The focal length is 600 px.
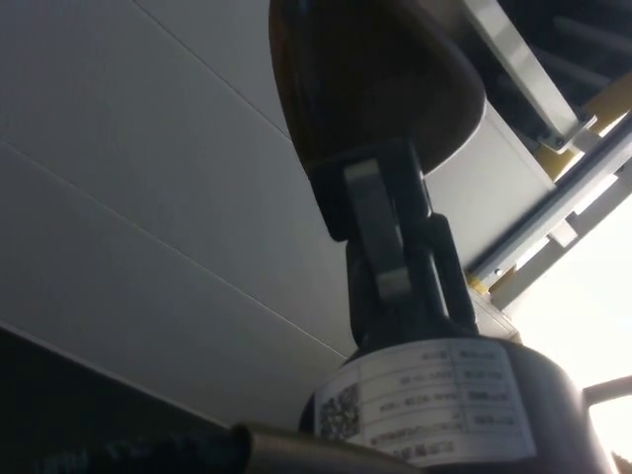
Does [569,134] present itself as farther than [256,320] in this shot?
Yes

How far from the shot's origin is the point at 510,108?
2937mm

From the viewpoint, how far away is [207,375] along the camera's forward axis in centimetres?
187.5

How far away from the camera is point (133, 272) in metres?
1.607

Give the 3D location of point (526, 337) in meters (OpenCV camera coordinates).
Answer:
(0.696, 0.299, 2.015)

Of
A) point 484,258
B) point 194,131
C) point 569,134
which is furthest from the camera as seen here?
point 569,134

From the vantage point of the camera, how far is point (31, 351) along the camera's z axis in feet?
5.335

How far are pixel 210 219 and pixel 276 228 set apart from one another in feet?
0.610

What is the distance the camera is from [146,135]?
1426mm

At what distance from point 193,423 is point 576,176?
1410mm

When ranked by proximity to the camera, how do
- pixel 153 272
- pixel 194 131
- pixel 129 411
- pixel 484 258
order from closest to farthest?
pixel 194 131 < pixel 153 272 < pixel 129 411 < pixel 484 258

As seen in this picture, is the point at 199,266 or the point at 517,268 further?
the point at 517,268

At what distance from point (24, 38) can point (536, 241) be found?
150.1 centimetres

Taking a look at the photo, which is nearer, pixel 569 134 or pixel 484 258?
pixel 484 258

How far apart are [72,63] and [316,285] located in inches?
34.98

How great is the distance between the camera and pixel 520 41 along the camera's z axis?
239.9 centimetres

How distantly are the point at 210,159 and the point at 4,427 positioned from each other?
828 mm

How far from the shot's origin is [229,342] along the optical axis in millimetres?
1830

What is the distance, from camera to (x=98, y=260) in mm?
1557

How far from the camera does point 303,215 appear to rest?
1665mm

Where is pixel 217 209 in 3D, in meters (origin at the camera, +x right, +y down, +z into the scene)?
(-0.265, -0.100, 1.582)

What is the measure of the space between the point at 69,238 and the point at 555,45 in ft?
9.468

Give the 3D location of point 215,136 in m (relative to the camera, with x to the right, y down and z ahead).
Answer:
(-0.251, -0.273, 1.478)
